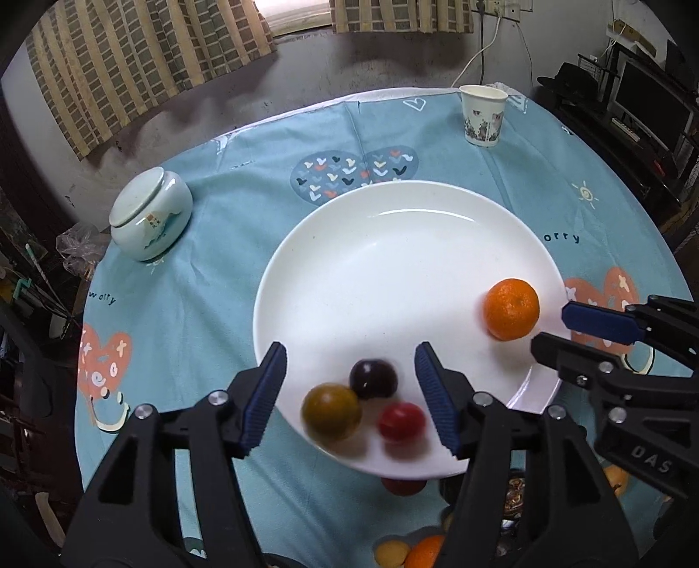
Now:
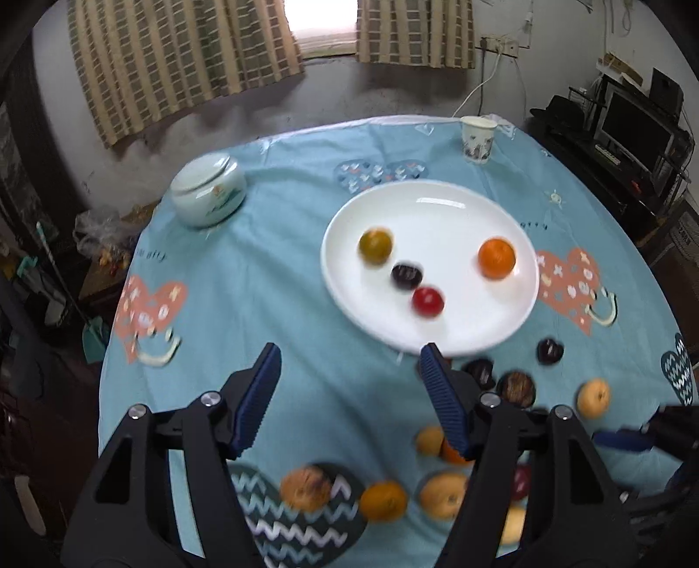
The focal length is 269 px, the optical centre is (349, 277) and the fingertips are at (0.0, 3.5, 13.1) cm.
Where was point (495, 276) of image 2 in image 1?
[509, 338]
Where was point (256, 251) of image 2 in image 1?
[193, 298]
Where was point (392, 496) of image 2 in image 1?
out of view
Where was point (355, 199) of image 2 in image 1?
[304, 220]
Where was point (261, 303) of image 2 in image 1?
[198, 369]
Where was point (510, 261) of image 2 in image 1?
[531, 319]
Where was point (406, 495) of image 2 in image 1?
out of view
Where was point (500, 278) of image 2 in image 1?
[516, 338]
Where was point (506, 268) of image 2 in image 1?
[525, 328]
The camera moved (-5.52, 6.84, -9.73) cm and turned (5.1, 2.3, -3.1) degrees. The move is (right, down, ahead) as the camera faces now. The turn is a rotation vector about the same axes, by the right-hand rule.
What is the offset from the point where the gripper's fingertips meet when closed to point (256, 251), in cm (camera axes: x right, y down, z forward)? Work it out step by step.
In image 1: (193, 298)
Lens distortion: too large to triangulate
Estimated depth ≈ 34.3 cm
Right of the camera ≈ -12.4 cm
Down from the camera ≈ -3.4 cm
Offset = (right, down, depth) - fingertips = (-12.4, -3.4, 34.3) - (0.0, 3.5, 13.1) = (-12.4, -6.9, 21.2) cm
If I closed now, would that point be between the fingertips? no
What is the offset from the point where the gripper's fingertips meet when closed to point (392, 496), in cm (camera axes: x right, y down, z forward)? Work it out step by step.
In image 1: out of view, so can't triangulate
Estimated depth ≈ 14.8 cm
Right of the camera ≈ 3.1 cm
Down from the camera ≈ 16.2 cm
Offset = (right, down, depth) - fingertips = (3.1, 16.2, 14.8) - (0.0, 3.5, 13.1) = (3.1, 12.7, 1.7) cm
If I closed now, would that point be between the fingertips? no
